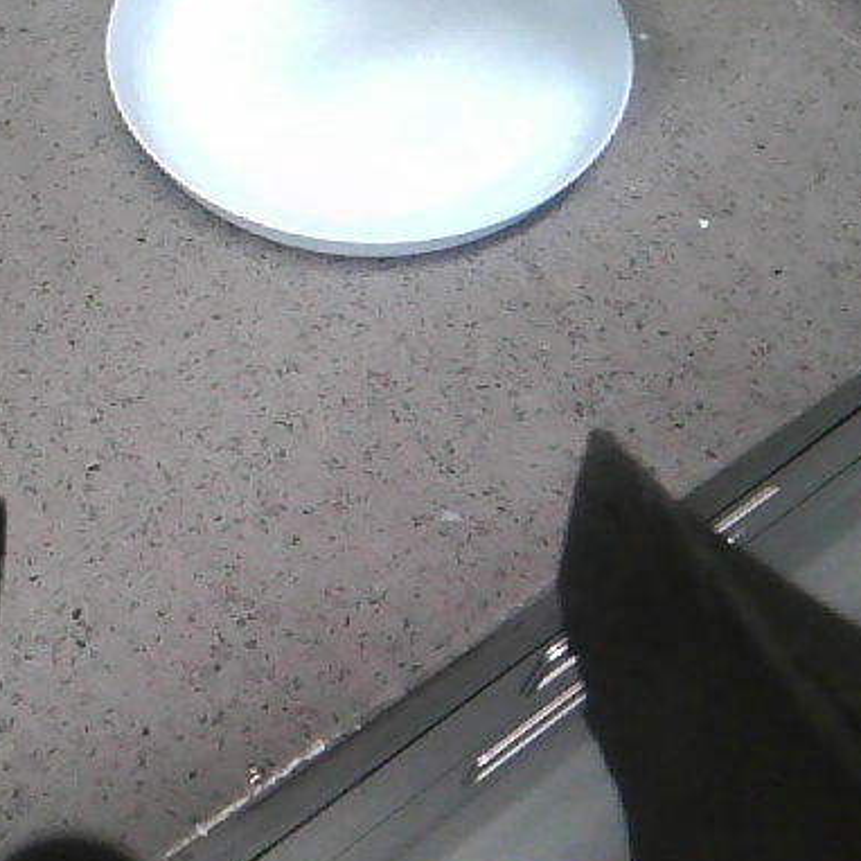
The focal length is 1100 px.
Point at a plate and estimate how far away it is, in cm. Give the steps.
Location: (368, 64)
Opposite edges: (109, 64), (632, 64)
Span in the image = 632 - 109 = 523 px
Physical span ≈ 18.0 cm
Distance = focal length × physical span / span in the image = 1100 × 18.0 / 523 = 37.9 cm
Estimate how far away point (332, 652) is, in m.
0.29
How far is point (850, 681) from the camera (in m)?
0.07
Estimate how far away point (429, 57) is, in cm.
40.4
